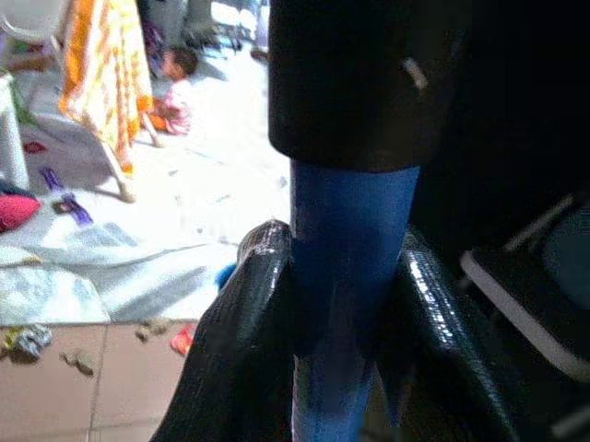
The range from the camera to the spot at pixel <89, 64> is one hundred twenty-one centimetres.
From where the picture was taken, the spot at pixel <157, 270> is about one hundred eighteen centimetres away.
Comparing how far the spot at pixel <304, 201> and the spot at pixel <553, 307> are from the camera, the nearer is the spot at pixel <304, 201>.
From the viewpoint of this photo, the spot at pixel <357, 388> is nine centimetres away.
Between the spot at pixel <89, 64> and the spot at pixel <304, 201>, the distance is one hundred forty-two centimetres.
From where the picture was taken, the spot at pixel <331, 160> is about six centimetres away.
From the lens, the spot at pixel <112, 129> is about one hundred thirty-seven centimetres away.
